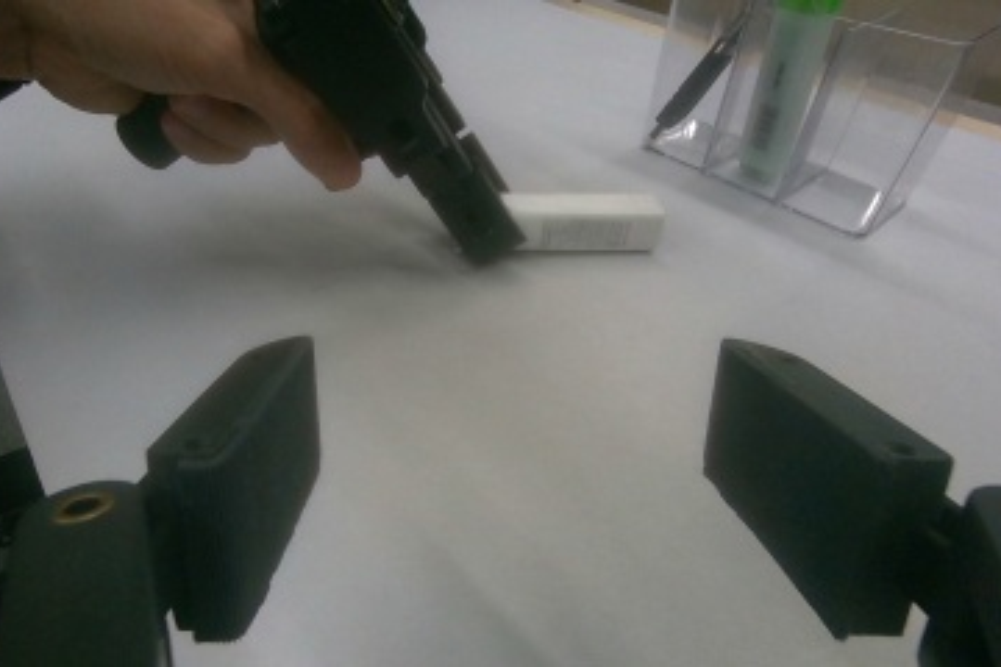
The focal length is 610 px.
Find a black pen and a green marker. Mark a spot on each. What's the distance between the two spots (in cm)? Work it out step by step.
Black pen: pixel (715, 62), depth ~ 29.0 cm
Green marker: pixel (788, 76), depth ~ 26.8 cm
Difference across the image ~ 2.8 cm
Depth difference = 29.0 - 26.8 = 2.2 cm
Straight-line distance = sqrt(difference across the image**2 + depth difference**2) = sqrt(2.8**2 + 2.2**2) = 3.6 cm
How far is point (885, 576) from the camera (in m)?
0.07
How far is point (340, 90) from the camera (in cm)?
18.4
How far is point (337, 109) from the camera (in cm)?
18.7
